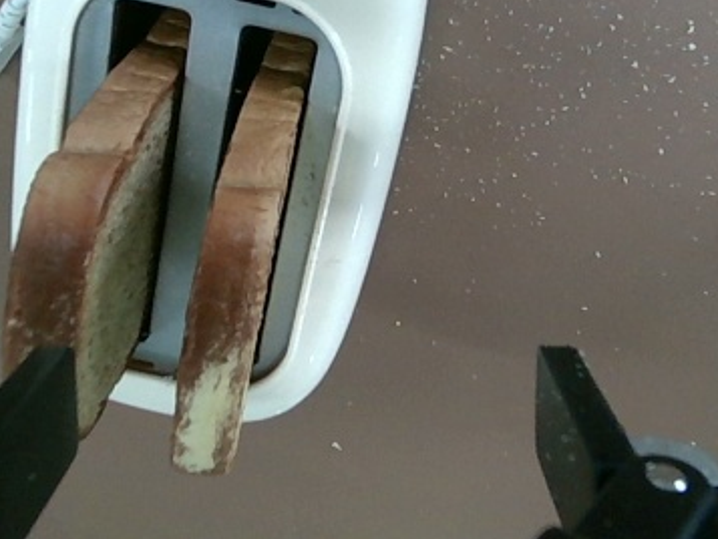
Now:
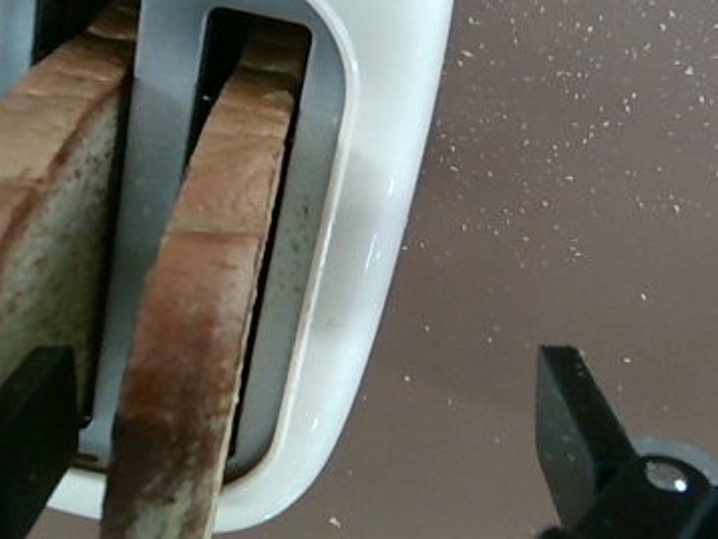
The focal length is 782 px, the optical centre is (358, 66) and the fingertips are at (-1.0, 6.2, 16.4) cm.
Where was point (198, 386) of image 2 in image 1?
[242, 286]
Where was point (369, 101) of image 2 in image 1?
[359, 96]
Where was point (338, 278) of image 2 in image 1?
[337, 227]
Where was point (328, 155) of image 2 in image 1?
[329, 136]
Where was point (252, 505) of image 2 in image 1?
[269, 401]
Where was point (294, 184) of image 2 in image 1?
[304, 155]
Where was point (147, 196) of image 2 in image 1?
[193, 165]
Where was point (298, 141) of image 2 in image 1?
[307, 124]
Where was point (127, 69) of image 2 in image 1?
[180, 70]
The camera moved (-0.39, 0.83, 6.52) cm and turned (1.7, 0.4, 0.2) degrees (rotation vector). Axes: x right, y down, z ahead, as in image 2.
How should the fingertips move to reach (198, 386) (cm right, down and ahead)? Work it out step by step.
Same point in image 1: (242, 286)
Lens distortion: small
With the camera's turn undone = (242, 286) rotated by (-1.7, -0.4, -0.2) degrees = (236, 312)
Shift in y = 312 − 386 = -74 px
Pixels from centre = 312 − 66 = 246 px
Depth = (focal length × move down − pixels from centre × move ahead) ÷ shift = (782 × 0.83 − 246 × 6.52) ÷ (-74) = (649.06 − 1603.92) ÷ (-74) = -954.86 ÷ (-74) = 12.9 cm
Right of the camera = (x − centre x) × depth ÷ focal length = (198 − 358) × 12.9 ÷ 782 = -2.6 cm
Down from the camera = (y − centre y) × depth ÷ focal length = (386 − 66) × 12.9 ÷ 782 = 5.3 cm
From the fingertips = (right, down, depth) − fingertips = (-2.6, 5.3, 12.9) − (-1.0, 6.2, 16.4) = (-1.6, -0.9, -3.5) cm
Between the fingers? maybe
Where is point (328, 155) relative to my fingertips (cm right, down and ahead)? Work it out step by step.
Same point in image 1: (329, 136)
Lens distortion: small
With the camera's turn undone = (329, 136) rotated by (-1.7, -0.4, -0.2) degrees = (324, 160)
Shift in y = 160 − 155 = 5 px, too small to triangulate
Estimated depth ≈ 18.9 cm
Right of the camera = (x − centre x) × depth ÷ focal length = (328 − 358) × 18.9 ÷ 782 = -0.7 cm
Down from the camera = (y − centre y) × depth ÷ focal length = (155 − 66) × 18.9 ÷ 782 = 2.2 cm
From the fingertips = (right, down, depth) − fingertips = (-0.7, 2.2, 18.9) − (-1.0, 6.2, 16.4) = (0.3, -4.0, 2.5) cm
Between the fingers? no
